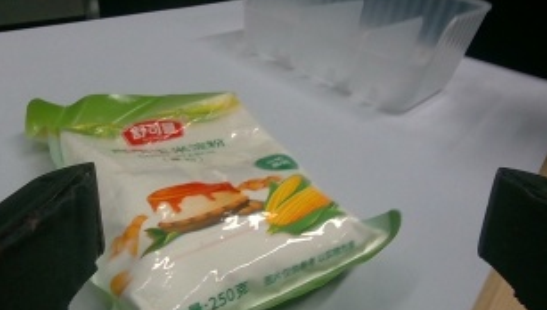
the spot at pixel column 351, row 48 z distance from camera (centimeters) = 36.6
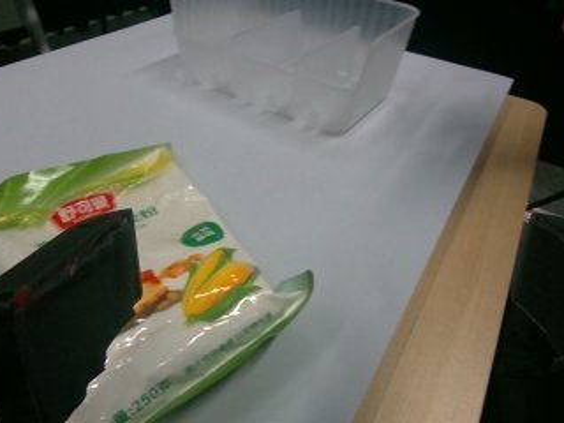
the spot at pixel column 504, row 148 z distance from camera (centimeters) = 39.8
